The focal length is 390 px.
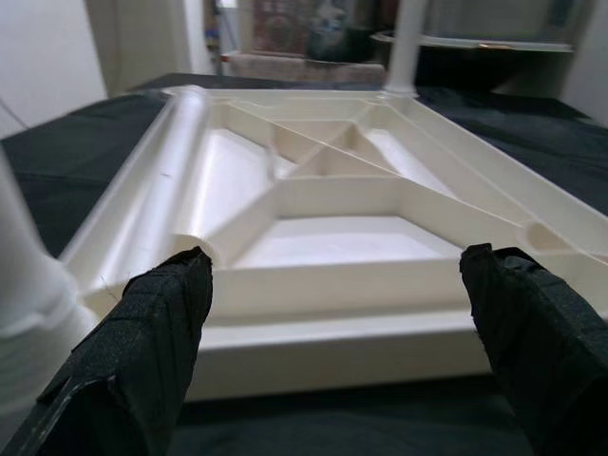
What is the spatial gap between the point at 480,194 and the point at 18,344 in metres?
0.291

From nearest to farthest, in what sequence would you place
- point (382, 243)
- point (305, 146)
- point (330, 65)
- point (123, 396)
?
point (123, 396) → point (382, 243) → point (305, 146) → point (330, 65)

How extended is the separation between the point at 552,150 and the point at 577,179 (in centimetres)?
9.7

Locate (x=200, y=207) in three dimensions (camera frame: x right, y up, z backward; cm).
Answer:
(-7.8, 1.4, -29.7)

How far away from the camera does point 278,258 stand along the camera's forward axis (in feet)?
0.799

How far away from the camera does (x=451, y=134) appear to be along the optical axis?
409mm

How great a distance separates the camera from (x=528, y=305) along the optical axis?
7.4 cm

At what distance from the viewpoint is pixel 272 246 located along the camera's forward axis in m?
0.255

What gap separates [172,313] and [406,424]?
123 millimetres

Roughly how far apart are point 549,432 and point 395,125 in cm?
43.0

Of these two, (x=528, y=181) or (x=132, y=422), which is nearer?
(x=132, y=422)

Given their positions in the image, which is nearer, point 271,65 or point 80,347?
point 80,347

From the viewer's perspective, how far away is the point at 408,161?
0.393 meters

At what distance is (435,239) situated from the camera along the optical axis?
0.871 ft

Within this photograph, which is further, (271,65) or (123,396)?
(271,65)

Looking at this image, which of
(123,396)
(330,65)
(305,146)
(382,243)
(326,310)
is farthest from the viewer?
(330,65)

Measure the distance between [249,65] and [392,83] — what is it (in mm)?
695

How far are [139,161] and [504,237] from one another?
275 millimetres

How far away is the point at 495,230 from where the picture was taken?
0.781 feet

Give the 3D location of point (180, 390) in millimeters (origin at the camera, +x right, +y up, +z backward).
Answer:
(-25, -35, -81)

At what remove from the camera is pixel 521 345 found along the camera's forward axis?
0.078 meters

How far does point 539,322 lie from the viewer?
0.072m

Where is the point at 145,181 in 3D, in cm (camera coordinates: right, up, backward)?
(-12.1, 3.4, -29.9)
